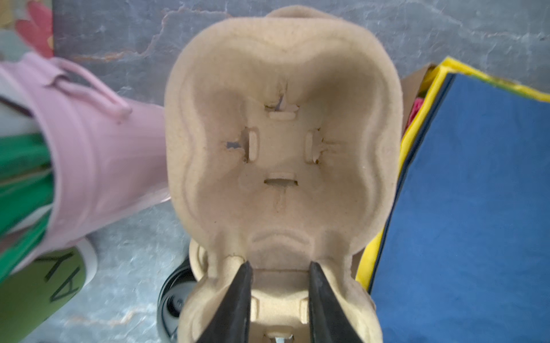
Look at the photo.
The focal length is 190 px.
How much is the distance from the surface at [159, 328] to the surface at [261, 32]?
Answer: 0.231 metres
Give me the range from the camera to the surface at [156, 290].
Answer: 0.209 metres
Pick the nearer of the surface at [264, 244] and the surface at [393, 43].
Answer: the surface at [264, 244]
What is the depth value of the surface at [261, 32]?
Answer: 0.072 metres
